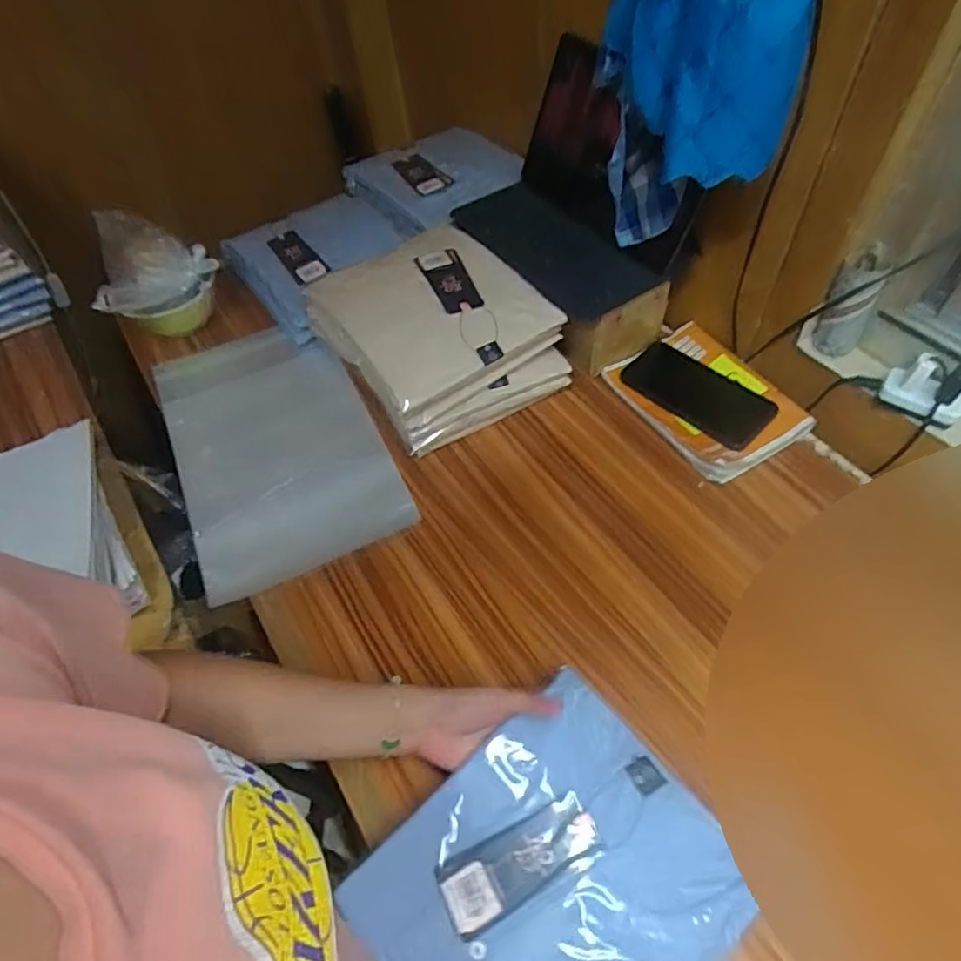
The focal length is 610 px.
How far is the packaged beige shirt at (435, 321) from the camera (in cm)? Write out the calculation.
Edges: (307, 289), (566, 321)
True size parallel to the image plane ~ 30.6 cm
Size in the image = sqrt((566 - 307)**2 + (321 - 289)**2) = 261 px
Distance from the camera = focal length * true size / size in the image = 610 * 30.6 / 261 = 71.5 cm
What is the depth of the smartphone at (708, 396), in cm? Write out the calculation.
Edges: (637, 356), (761, 431)
True size parallel to the image plane ~ 17.2 cm
Size in the image = sqrt((761 - 637)**2 + (431 - 356)**2) = 145 px
Distance from the camera = focal length * true size / size in the image = 610 * 17.2 / 145 = 72.4 cm
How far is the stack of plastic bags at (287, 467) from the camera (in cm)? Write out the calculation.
Edges: (239, 339), (317, 568)
True size parallel to the image plane ~ 29.2 cm
Size in the image = sqrt((317 - 239)**2 + (568 - 339)**2) = 242 px
Distance from the camera = focal length * true size / size in the image = 610 * 29.2 / 242 = 73.6 cm
